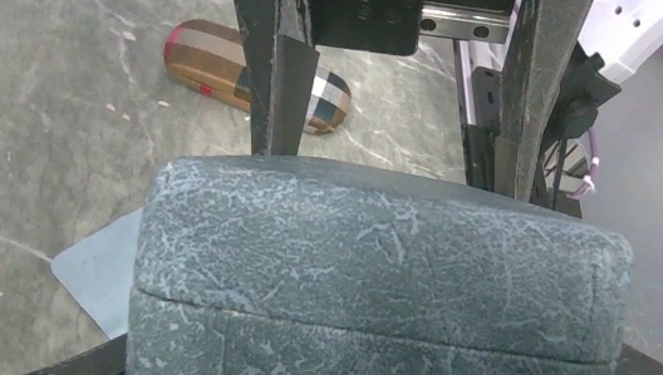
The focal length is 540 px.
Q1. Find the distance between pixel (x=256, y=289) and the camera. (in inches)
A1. Around 2.7 in

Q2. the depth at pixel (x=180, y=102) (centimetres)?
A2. Around 48.2 cm

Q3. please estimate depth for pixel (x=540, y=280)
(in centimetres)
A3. Around 6.6 cm

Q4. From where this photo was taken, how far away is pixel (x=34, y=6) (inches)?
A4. Around 19.4 in

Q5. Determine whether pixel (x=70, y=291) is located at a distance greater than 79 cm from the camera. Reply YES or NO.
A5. NO

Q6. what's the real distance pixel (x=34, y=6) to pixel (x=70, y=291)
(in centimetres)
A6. Around 25.6 cm

